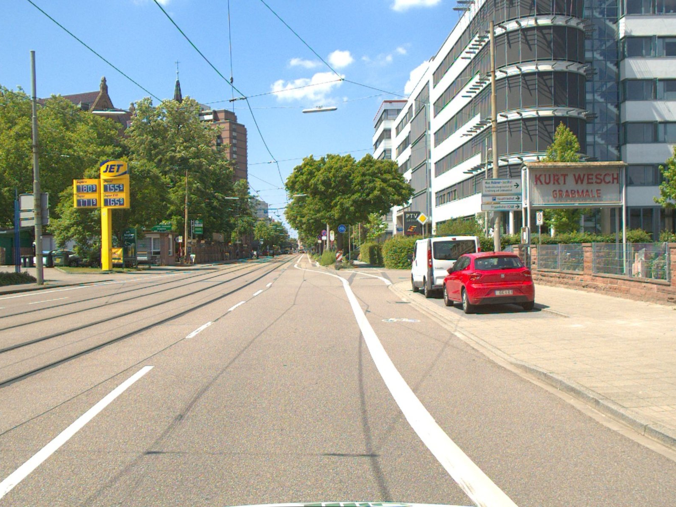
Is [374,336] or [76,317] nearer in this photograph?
[374,336]

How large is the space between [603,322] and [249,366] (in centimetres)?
759

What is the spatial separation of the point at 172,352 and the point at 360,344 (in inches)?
124

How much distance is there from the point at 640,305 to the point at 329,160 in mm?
42713

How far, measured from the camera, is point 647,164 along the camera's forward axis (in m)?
52.5

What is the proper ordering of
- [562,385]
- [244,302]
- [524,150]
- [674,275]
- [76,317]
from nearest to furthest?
[562,385] < [674,275] < [76,317] < [244,302] < [524,150]

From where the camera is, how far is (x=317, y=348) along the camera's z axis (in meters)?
11.1

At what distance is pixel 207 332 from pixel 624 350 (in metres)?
7.23

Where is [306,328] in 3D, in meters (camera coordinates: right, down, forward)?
(-0.65, 1.46, 14.02)

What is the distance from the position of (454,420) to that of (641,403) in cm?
187

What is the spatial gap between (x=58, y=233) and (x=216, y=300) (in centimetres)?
4117

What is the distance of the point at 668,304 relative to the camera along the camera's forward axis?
15.5m

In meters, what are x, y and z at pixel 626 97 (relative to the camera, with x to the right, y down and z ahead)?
(21.98, -11.32, 52.44)

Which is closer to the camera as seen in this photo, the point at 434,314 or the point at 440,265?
the point at 434,314

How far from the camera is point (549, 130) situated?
49.2 m

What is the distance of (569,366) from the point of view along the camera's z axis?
28.8 feet

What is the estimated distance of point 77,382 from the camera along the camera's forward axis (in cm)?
796

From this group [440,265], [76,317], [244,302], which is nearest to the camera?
[76,317]

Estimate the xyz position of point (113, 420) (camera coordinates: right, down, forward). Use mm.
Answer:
(-2054, 1452, 6203)

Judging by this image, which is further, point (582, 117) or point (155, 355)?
point (582, 117)

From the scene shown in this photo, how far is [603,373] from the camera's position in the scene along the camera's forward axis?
26.8 feet

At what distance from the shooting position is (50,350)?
10971 mm

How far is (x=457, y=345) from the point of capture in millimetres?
11548
